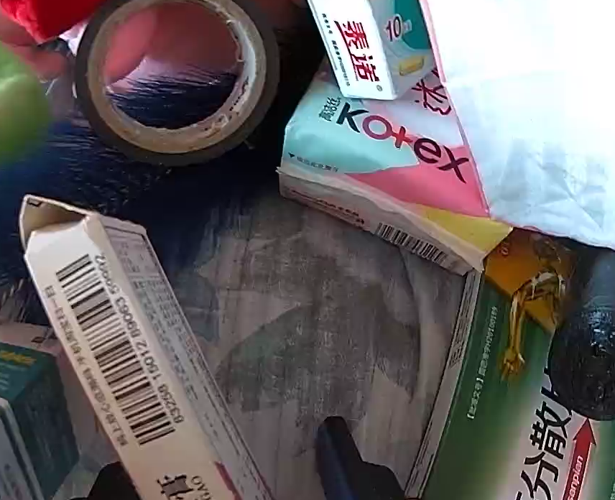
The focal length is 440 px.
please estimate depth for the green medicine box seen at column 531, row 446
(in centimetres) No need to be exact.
Approximately 11 cm
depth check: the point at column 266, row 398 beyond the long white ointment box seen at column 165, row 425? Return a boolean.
True
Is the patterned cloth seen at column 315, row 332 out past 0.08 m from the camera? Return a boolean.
True
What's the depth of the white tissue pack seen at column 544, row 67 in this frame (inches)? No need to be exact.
Approximately 3 in
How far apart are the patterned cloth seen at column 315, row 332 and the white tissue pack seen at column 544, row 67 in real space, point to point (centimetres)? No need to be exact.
Approximately 10 cm
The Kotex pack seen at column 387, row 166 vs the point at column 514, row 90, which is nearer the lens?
The point at column 514, row 90
